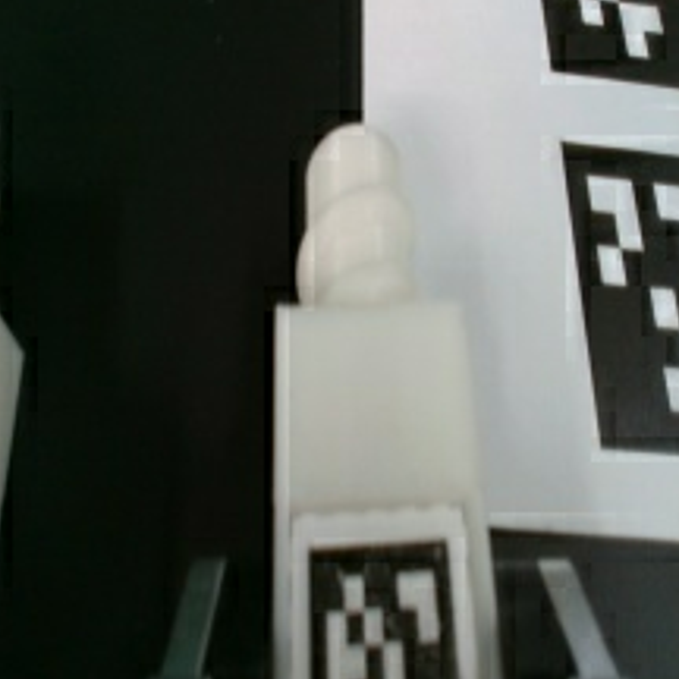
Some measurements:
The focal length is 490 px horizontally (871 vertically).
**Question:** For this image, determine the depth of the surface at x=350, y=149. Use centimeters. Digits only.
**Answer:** 9.0

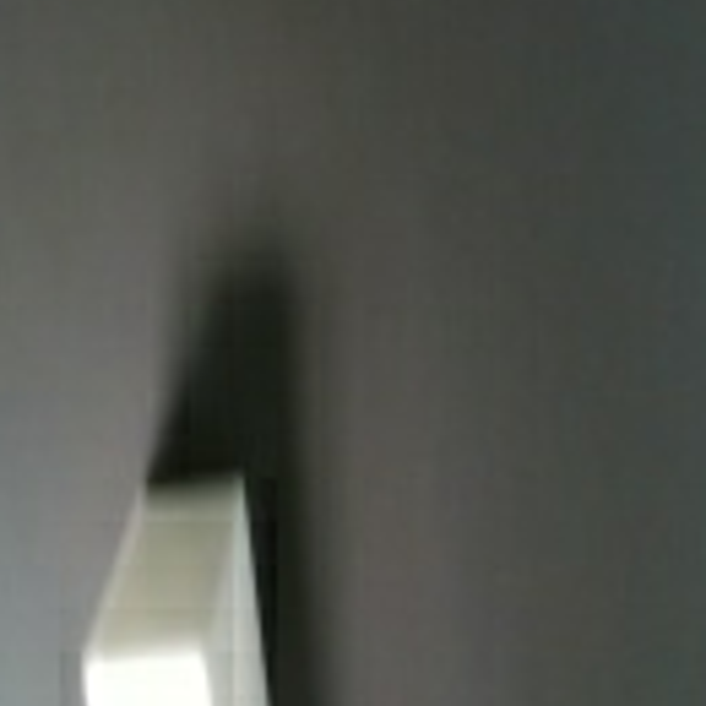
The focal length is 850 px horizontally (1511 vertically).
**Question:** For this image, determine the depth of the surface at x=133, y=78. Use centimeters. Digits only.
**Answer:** 15.1

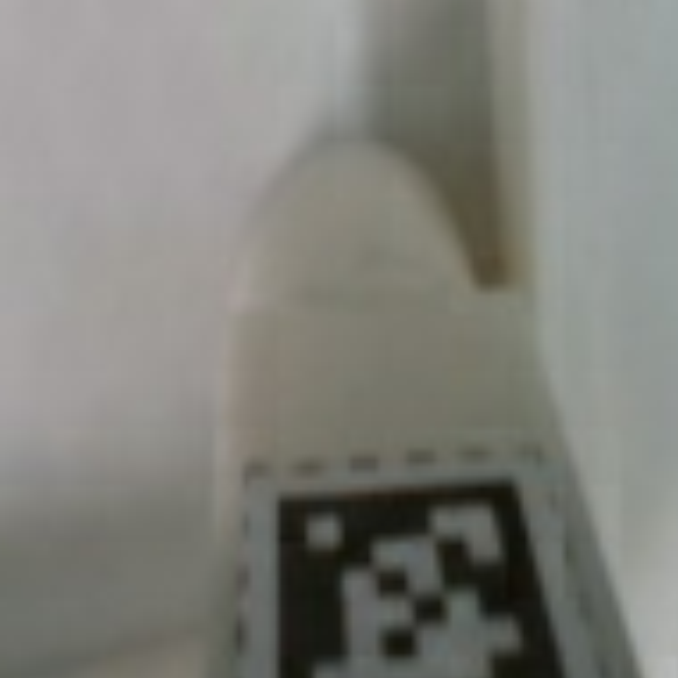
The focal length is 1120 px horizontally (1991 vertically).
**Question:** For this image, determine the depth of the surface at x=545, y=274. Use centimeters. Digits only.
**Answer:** 12.0

